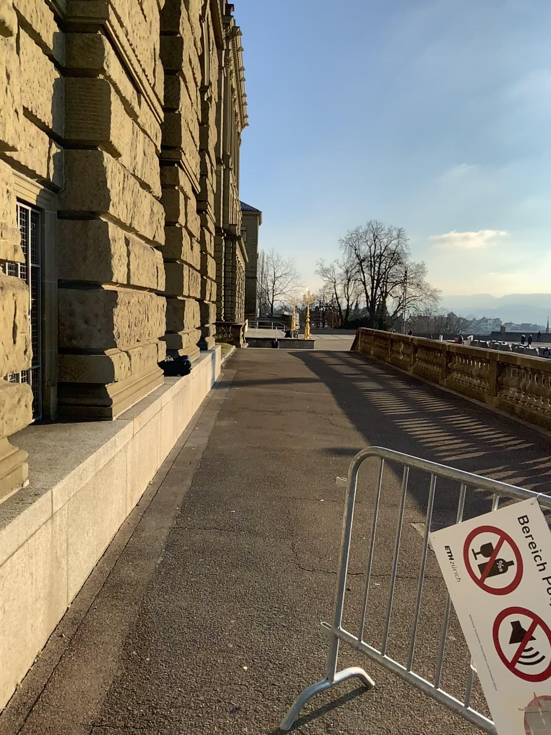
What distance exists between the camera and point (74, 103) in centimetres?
441

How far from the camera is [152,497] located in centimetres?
490

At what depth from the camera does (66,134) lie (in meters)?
4.39

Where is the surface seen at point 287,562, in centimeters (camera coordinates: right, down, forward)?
(8, 128, 383)

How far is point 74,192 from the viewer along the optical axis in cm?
451

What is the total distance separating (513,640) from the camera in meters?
1.90

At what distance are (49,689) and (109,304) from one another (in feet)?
9.25

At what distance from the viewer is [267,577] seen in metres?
3.62

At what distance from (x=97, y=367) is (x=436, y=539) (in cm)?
321

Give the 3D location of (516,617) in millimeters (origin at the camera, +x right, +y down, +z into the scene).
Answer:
(755, 804, 1897)

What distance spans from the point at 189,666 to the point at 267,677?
0.35 meters

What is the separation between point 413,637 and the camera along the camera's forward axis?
308 cm

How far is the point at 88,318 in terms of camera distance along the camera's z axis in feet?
15.0

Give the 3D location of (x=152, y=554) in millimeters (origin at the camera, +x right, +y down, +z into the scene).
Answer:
(-773, 1231, 3848)

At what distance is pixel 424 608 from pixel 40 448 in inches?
88.0

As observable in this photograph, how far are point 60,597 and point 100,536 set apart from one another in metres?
0.56

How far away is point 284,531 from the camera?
433 cm

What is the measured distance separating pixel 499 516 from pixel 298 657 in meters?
1.38
